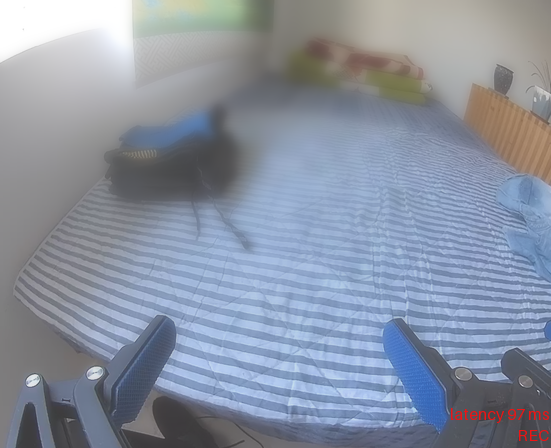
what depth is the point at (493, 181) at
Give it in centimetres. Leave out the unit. 65.3
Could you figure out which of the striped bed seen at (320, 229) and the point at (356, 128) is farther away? point at (356, 128)
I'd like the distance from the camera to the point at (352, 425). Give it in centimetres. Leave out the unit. 21.9
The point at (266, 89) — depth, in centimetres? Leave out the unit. 135.5
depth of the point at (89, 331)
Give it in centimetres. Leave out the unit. 30.3
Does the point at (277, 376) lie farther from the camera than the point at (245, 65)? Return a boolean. False
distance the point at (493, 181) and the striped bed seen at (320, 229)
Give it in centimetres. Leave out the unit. 71.6
